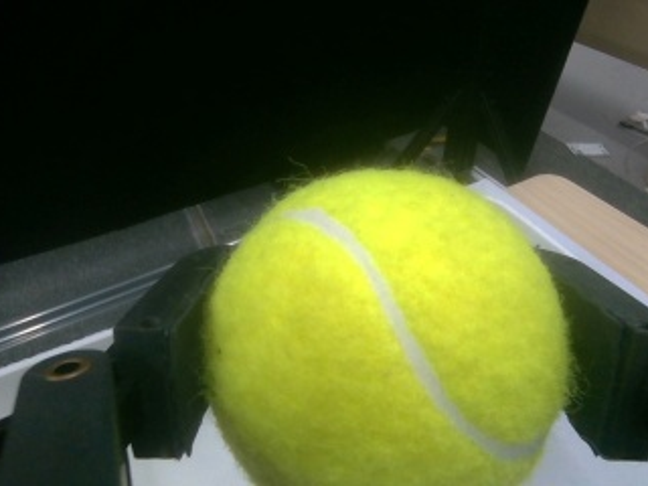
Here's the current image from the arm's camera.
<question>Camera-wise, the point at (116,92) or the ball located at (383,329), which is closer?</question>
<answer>the ball located at (383,329)</answer>
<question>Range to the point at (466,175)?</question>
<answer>1.500 meters</answer>
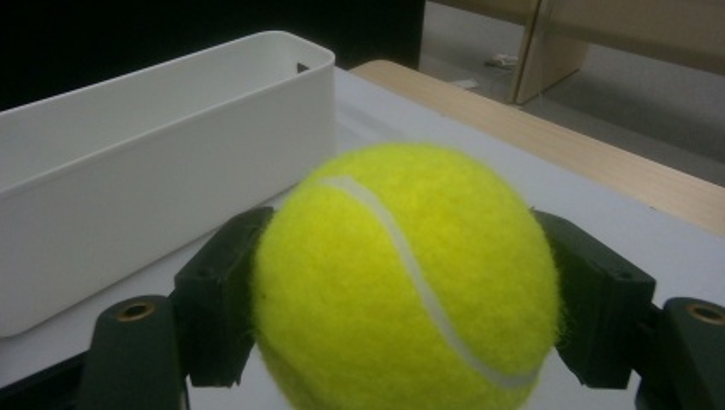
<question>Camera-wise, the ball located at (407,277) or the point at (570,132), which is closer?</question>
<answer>the ball located at (407,277)</answer>
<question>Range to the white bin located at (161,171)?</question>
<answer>0.226 meters</answer>
